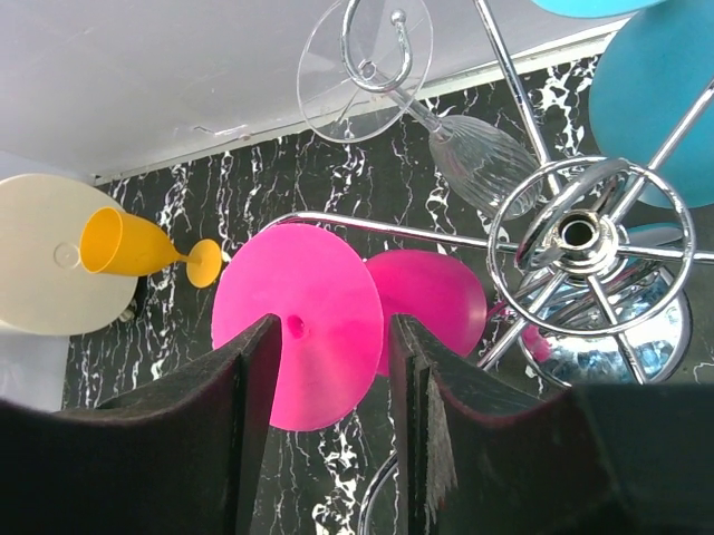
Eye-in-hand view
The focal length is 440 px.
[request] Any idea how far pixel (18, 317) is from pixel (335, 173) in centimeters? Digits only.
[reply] 45.1
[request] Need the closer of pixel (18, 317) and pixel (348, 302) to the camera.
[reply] pixel (348, 302)
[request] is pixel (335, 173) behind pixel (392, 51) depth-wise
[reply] yes
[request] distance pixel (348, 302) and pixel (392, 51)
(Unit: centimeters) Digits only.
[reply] 9.3
